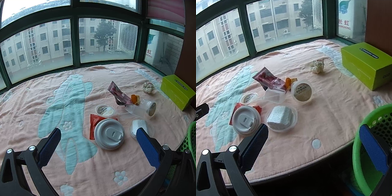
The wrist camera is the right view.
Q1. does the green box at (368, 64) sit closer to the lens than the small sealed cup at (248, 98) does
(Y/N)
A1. Y

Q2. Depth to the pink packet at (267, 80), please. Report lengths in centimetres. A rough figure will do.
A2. Estimated at 40 centimetres.

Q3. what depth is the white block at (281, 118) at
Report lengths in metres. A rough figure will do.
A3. The white block at (281, 118) sits about 0.29 metres away.

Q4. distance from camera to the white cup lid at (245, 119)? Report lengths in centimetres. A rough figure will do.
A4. 30 centimetres, roughly.

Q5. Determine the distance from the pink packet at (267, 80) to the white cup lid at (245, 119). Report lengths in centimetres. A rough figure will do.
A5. Around 17 centimetres.

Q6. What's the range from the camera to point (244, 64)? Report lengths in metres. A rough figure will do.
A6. Looks like 0.68 metres.

